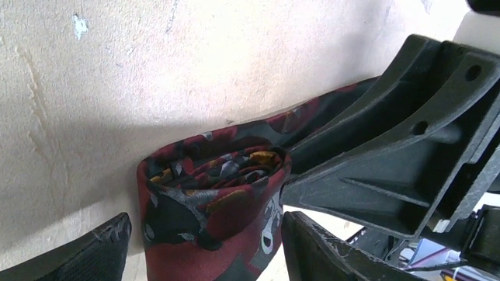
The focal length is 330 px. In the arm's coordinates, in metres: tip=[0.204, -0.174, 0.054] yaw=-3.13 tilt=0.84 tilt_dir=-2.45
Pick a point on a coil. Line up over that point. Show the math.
Coil: at (214, 230)
Going straight down, the gripper lands at: (212, 219)
Error right in the picture: about -0.003 m
Error up in the picture: about -0.002 m
Picture right, in the arm's axes = (cos(yaw), sin(yaw)) = (cos(-3.13), sin(-3.13)) = (-1.000, -0.012)
Picture up, in the arm's axes = (-sin(yaw), cos(yaw)) = (0.012, -1.000)
Move = error right * picture right + error up * picture up = -0.003 * (-1.000, -0.012) + (-0.002) * (0.012, -1.000) = (0.003, 0.002) m
New position = tip + move = (0.204, -0.174) + (0.003, 0.002) = (0.207, -0.172) m
Distance to move = sqrt(0.003^2 + 0.002^2) = 0.004 m
Lined up before the move (within 0.02 m)? 0.004 < 0.02, so yes
